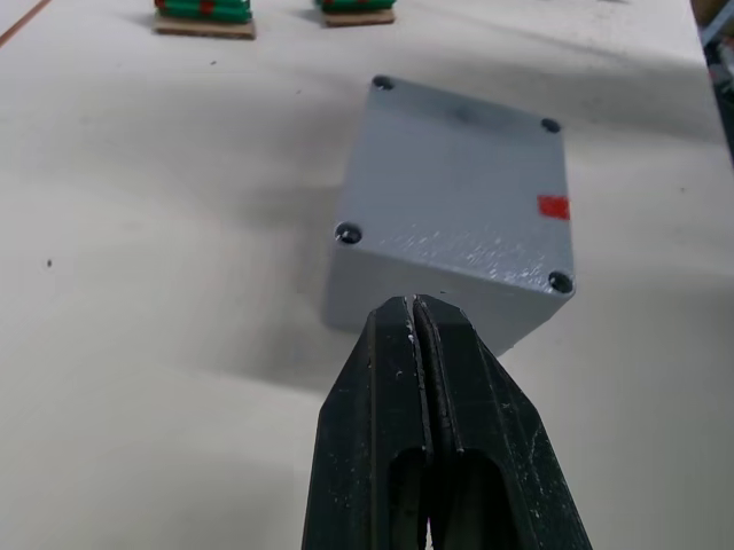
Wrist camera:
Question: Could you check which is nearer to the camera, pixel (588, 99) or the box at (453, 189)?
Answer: The box at (453, 189).

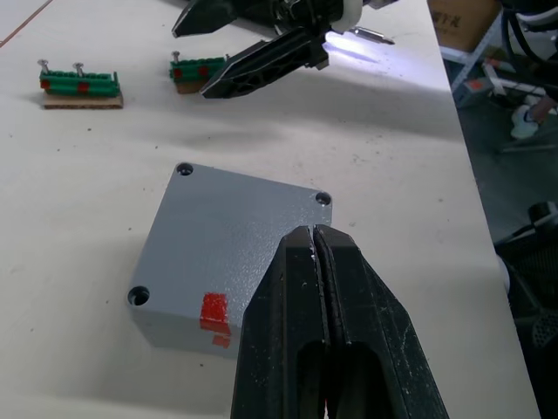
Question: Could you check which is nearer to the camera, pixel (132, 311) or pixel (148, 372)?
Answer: Pixel (132, 311).

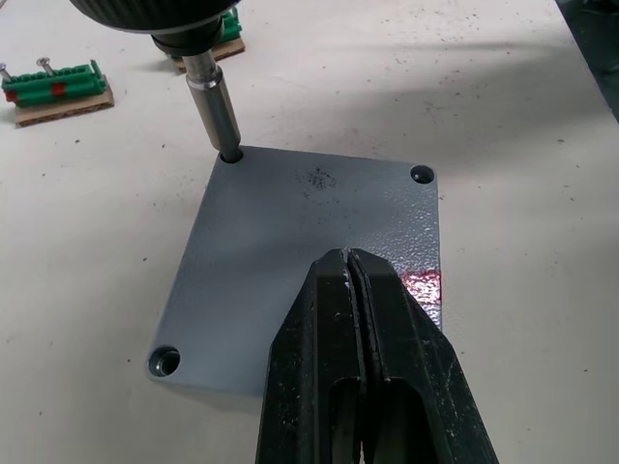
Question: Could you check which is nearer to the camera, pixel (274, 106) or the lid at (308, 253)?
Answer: The lid at (308, 253).

